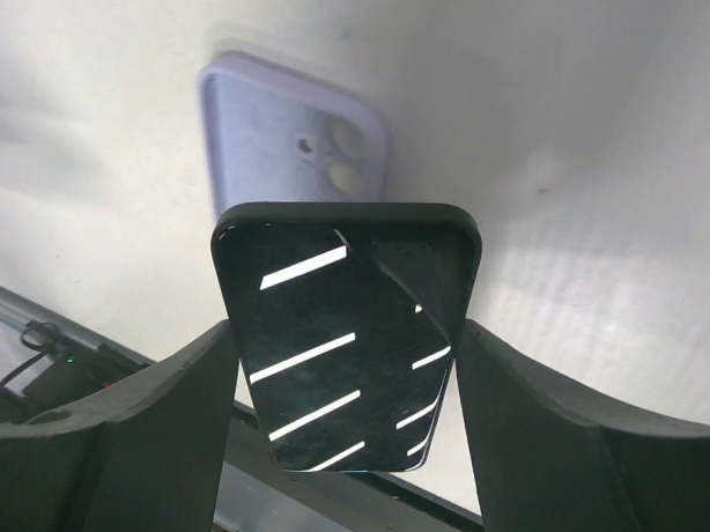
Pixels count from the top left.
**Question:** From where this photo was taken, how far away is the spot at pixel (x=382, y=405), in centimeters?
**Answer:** ~16.2 centimeters

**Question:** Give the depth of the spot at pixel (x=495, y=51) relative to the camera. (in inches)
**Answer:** ~4.8 inches

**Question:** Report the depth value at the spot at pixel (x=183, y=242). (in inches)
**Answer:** ~10.3 inches

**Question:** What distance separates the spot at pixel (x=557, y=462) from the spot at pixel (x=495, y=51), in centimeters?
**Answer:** ~10.2 centimeters

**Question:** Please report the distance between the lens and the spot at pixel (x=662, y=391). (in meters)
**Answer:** ~0.168 meters

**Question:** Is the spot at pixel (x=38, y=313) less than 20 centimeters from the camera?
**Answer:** nope

